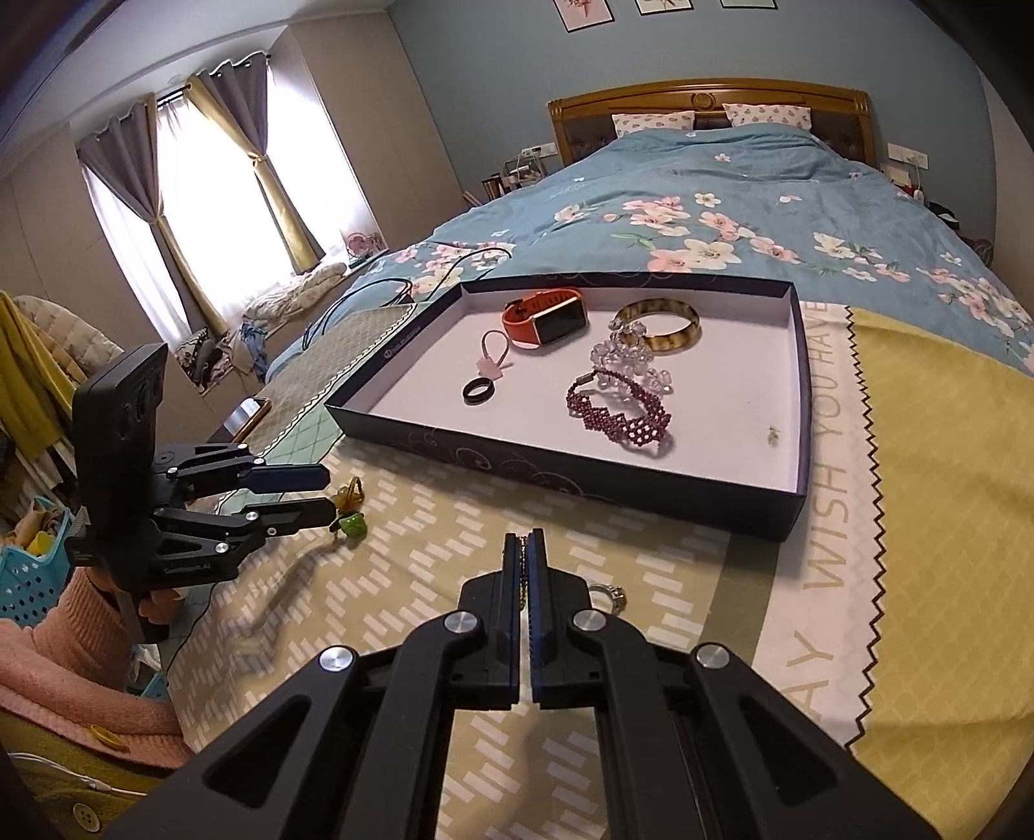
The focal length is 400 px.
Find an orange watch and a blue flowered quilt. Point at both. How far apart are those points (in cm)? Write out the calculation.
Orange watch: pixel (540, 319), depth ≈ 27.3 cm
Blue flowered quilt: pixel (751, 199), depth ≈ 68.7 cm
Offset across the image ≈ 73.4 cm
Depth offset = 68.7 - 27.3 = 41.4 cm
Straight-line distance = sqrt(offset across the image^2 + depth offset^2) = sqrt(73.4^2 + 41.4^2) = 84.3 cm
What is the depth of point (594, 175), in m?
1.26
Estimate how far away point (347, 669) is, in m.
0.06
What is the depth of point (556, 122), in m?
1.76
